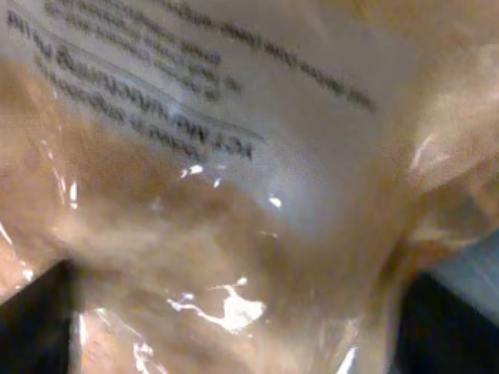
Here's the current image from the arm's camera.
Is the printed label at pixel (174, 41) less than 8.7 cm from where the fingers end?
yes
